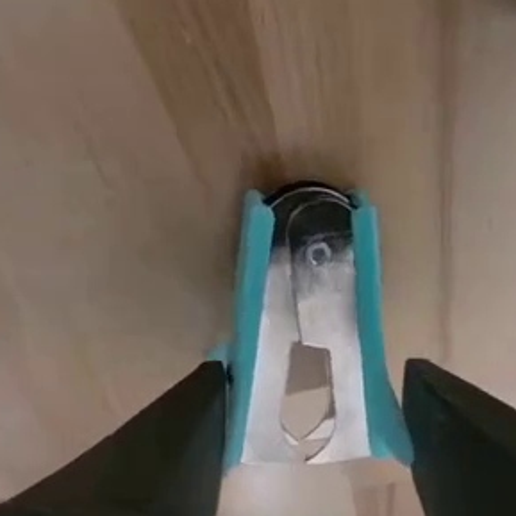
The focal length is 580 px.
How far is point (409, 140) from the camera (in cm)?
9.6
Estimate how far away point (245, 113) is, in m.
0.090
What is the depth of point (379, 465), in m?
0.159
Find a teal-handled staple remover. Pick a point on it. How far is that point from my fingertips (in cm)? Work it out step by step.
Where the fingertips would meet: pixel (320, 385), depth ~ 10.9 cm
Teal-handled staple remover: pixel (307, 293), depth ~ 10.2 cm
Forward = object depth - fingertip depth = 10.2 - 10.9 = -0.7 cm
Right of the fingertips ~ -0.3 cm
Down from the fingertips ~ -1.7 cm
Straight-line distance = sqrt(forward**2 + right**2 + down**2) = sqrt((-0.7)**2 + (-0.3)**2 + (-1.7)**2) = 1.9 cm
